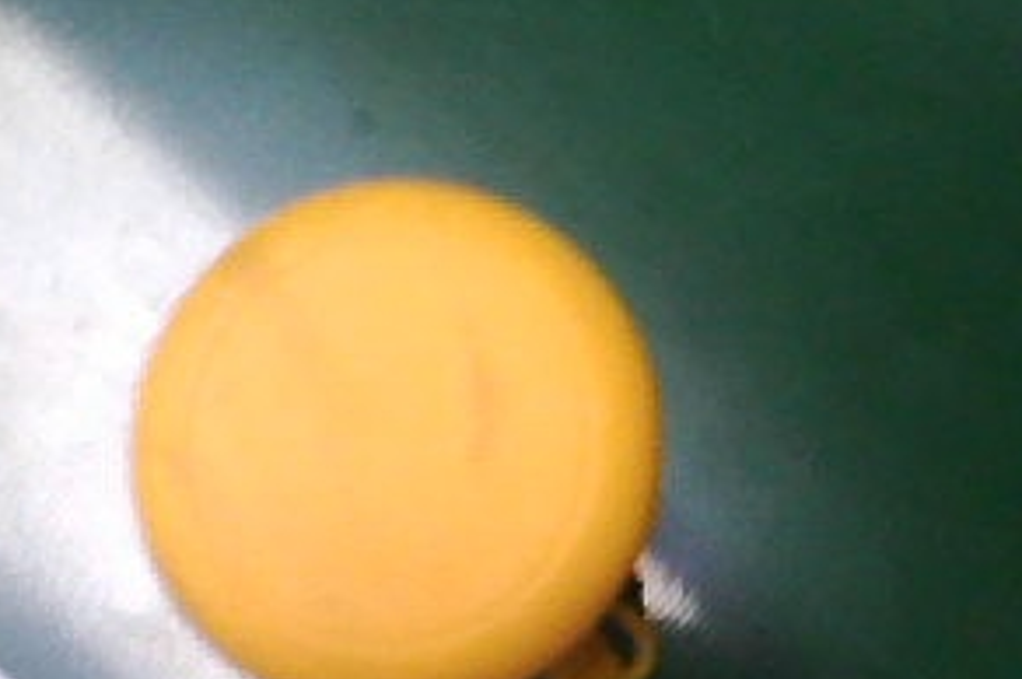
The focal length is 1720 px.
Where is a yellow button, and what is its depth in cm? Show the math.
Location: (400, 404)
Edges: (138, 449), (659, 449)
Size in the image = 659 − 138 = 521 px
Actual size ≈ 3.4 cm
Distance = focal length × actual size ÷ size in the image = 1720 × 3.4 ÷ 521 = 11.2 cm
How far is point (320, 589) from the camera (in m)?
0.108
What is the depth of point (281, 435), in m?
0.110
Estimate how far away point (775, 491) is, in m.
0.192
